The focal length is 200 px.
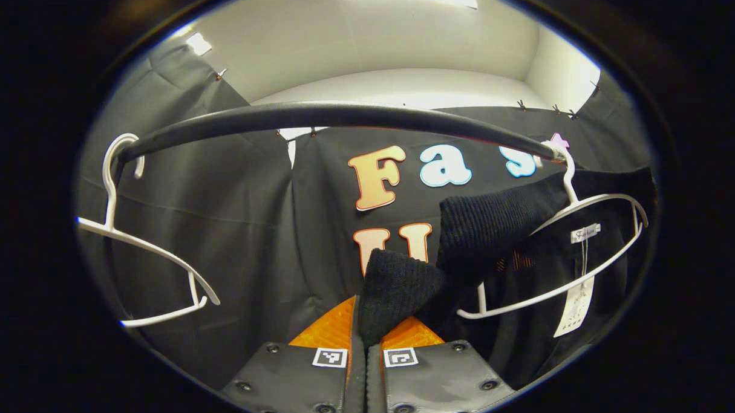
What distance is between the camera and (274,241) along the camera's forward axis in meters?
0.774

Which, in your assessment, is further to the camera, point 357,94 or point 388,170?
point 357,94

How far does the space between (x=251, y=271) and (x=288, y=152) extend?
0.854 metres

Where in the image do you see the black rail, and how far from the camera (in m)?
(319, 117), 0.102 m

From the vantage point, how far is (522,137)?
13.3 centimetres

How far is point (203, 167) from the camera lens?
1.458ft

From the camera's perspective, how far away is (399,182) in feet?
2.830

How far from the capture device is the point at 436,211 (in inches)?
30.78

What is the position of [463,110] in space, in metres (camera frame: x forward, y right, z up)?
(0.896, 0.554, 0.634)

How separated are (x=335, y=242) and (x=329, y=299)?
0.321m

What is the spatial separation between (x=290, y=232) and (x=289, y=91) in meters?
2.116

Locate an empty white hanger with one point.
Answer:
[159, 250]

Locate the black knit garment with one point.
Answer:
(488, 228)

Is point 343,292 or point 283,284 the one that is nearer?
point 283,284

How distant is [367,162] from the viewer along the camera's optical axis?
934mm

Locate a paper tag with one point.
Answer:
(576, 307)

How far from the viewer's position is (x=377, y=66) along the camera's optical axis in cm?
165.7

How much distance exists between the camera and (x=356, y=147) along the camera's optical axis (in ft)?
3.239

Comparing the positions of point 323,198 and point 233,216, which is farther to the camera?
point 323,198

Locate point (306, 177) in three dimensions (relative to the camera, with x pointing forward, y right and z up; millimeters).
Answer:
(1010, -334, 180)

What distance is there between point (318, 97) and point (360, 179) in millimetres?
1610
